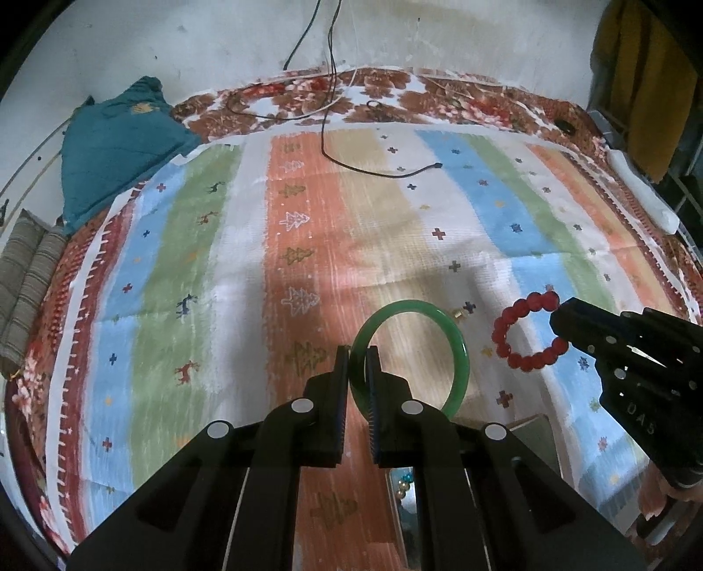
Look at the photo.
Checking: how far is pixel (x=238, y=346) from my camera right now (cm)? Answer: About 26cm
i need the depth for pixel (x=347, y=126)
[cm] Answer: About 52cm
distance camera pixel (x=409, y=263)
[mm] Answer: About 321mm
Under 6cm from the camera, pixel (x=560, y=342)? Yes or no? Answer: No
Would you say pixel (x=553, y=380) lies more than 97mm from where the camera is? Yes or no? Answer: Yes
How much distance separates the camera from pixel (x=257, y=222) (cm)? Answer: About 35cm
